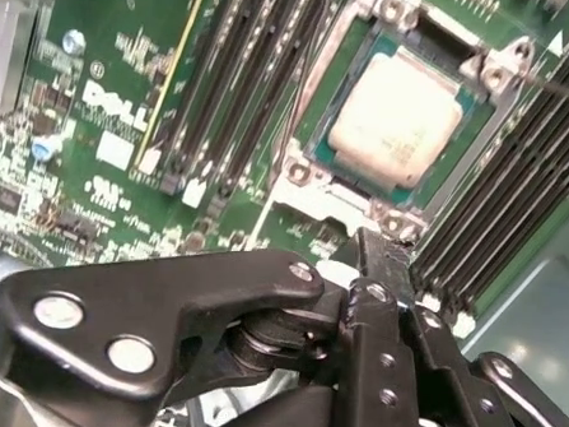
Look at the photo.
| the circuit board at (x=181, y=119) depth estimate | 8 in. |
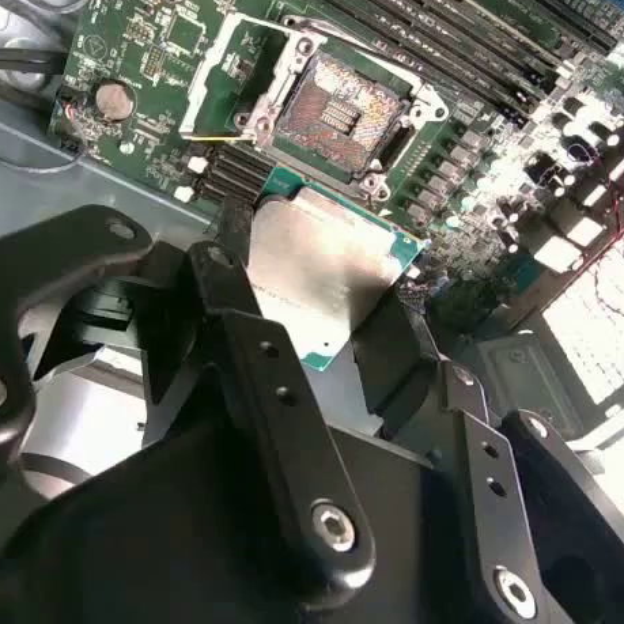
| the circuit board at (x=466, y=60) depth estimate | 11 in. |
